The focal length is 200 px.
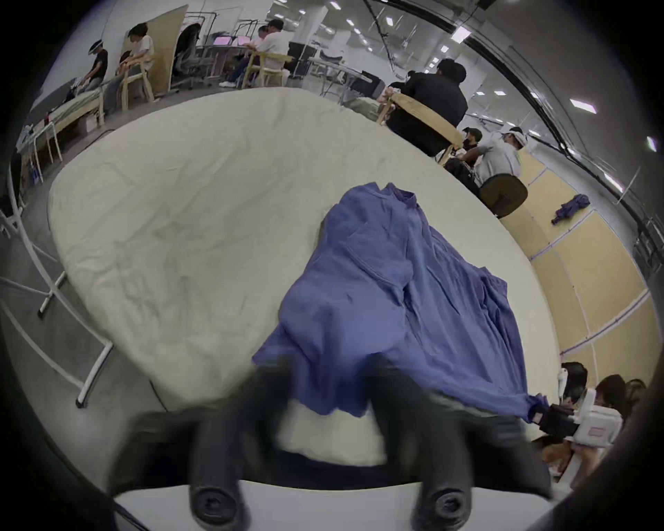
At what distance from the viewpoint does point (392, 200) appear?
0.264 meters

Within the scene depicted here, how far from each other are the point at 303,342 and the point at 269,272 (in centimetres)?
8.5

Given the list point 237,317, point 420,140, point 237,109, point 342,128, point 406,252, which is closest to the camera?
point 237,317

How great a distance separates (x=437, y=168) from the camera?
760 millimetres

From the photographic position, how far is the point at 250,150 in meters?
0.274

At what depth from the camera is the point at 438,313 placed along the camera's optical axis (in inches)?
7.55

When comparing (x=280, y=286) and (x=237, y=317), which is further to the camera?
(x=280, y=286)

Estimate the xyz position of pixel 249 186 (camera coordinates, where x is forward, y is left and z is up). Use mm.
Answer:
(231, 108, 105)

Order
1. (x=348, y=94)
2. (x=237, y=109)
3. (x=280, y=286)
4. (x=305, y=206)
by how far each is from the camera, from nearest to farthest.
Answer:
1. (x=280, y=286)
2. (x=305, y=206)
3. (x=237, y=109)
4. (x=348, y=94)

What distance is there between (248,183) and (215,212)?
0.069 m

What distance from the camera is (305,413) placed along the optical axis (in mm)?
127

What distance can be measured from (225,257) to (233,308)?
0.052 meters

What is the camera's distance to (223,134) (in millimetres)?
275

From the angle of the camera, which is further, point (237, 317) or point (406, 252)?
point (406, 252)

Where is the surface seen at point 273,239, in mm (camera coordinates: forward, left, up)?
(203, 63, 29)

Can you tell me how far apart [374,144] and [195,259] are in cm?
57.6

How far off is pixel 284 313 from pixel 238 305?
0.041 m

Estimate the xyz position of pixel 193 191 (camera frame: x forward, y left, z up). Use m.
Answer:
(0.192, 0.170, 0.092)

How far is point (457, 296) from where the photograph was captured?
0.222 meters

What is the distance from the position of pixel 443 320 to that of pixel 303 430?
0.588 ft

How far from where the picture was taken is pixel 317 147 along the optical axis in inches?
14.07

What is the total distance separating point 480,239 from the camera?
0.485 meters

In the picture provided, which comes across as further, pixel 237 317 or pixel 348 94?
pixel 348 94
